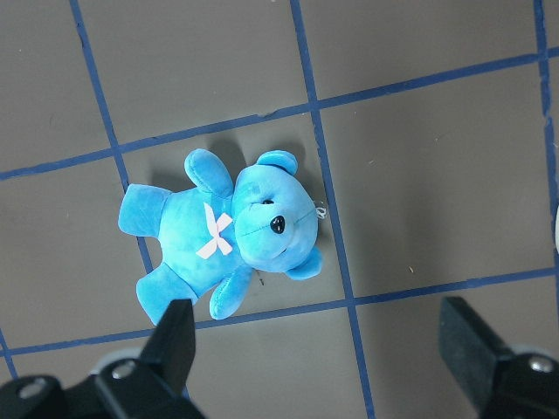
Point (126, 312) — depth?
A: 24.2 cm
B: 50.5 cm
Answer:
B
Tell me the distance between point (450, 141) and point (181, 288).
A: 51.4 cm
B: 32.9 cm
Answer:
B
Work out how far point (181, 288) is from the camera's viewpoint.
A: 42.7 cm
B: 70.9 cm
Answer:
A
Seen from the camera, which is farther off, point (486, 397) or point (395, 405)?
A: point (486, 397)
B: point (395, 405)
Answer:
B
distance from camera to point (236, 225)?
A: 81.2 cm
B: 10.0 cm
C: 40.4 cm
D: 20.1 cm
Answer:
C
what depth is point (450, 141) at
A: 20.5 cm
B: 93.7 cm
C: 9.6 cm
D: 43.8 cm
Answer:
D
